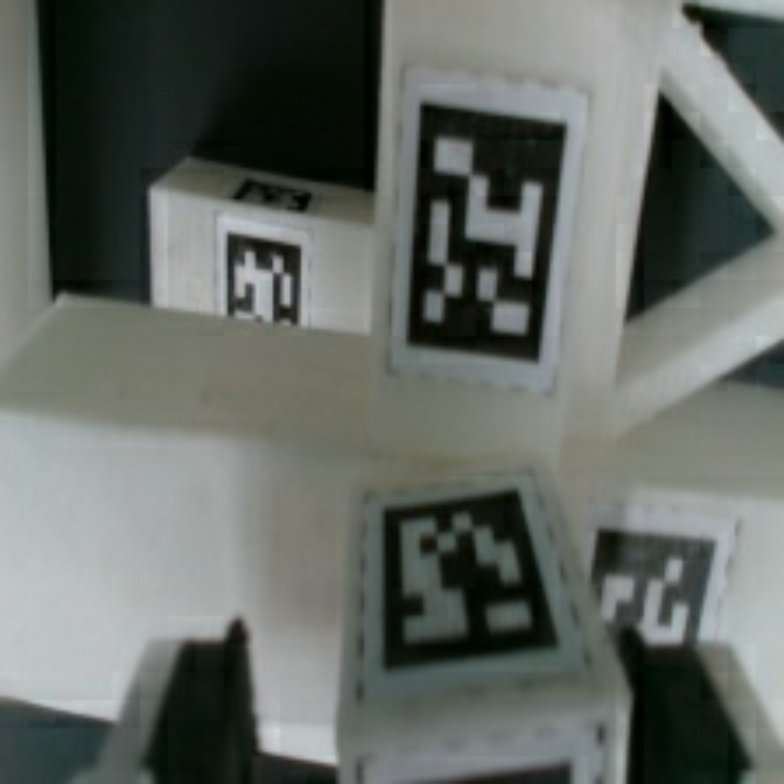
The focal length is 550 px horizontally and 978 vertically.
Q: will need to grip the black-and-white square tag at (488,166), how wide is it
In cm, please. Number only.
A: 2.4
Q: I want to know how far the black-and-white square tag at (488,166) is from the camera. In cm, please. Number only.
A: 7.8
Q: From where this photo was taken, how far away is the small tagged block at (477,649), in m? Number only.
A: 0.065
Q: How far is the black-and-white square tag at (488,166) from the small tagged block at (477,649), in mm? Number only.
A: 38
